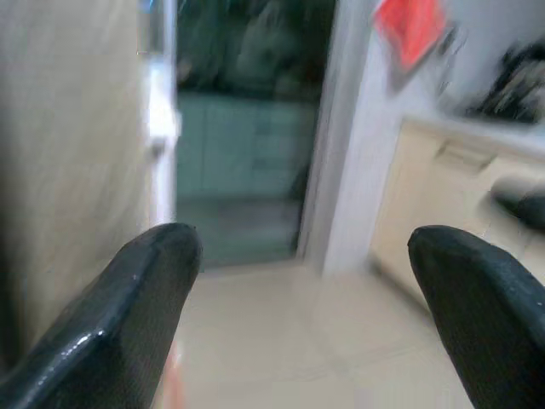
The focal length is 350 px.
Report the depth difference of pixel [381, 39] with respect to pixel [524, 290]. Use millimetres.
The difference in camera distance, pixel [381, 39] minus pixel [524, 290], is 992 mm.
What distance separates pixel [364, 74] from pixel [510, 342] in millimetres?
Pixel [364, 74] and pixel [510, 342] are 1126 mm apart.
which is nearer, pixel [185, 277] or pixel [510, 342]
When pixel [185, 277] and pixel [510, 342] are compared by distance to the camera, the closer is pixel [510, 342].
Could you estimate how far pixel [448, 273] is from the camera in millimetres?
In this image, the depth of pixel [448, 273] is roughly 81 mm.
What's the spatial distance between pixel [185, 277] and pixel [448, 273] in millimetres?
The distance of pixel [185, 277] from pixel [448, 273] is about 64 mm.
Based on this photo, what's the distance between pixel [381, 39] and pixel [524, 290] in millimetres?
Measured in 3D, the distance from pixel [381, 39] to pixel [524, 290] is 1151 mm.
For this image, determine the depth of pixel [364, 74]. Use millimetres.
Relative to the camera, pixel [364, 74] sits at a depth of 1080 mm.
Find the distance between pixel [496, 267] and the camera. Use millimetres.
The distance from the camera to pixel [496, 267] is 70 mm.
